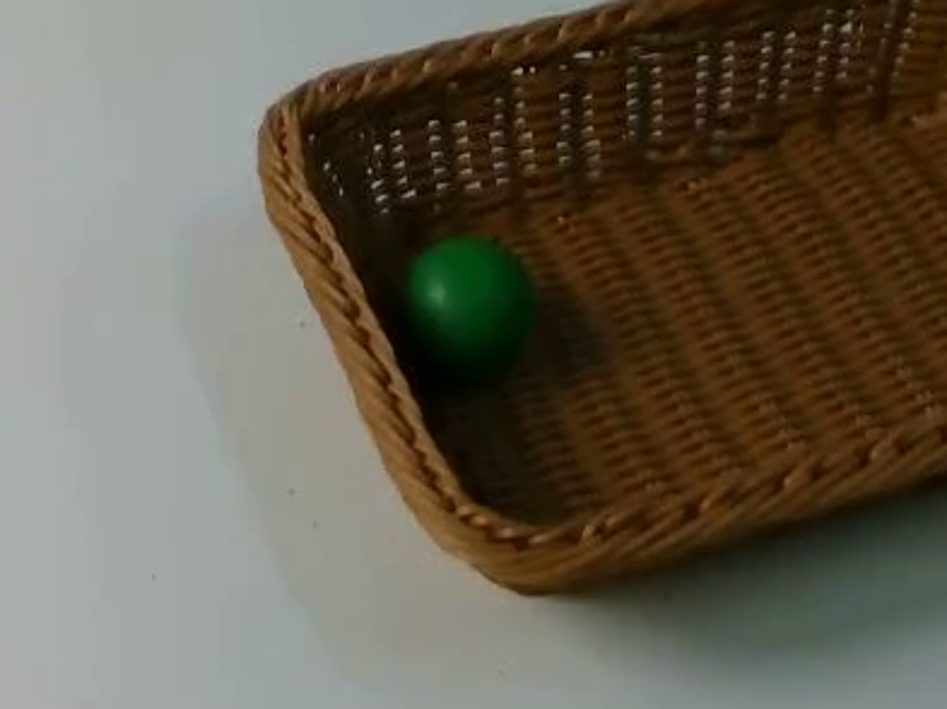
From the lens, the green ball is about 46 cm away.
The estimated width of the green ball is 4 cm.
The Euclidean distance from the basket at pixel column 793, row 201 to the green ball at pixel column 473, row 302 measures 14 cm.
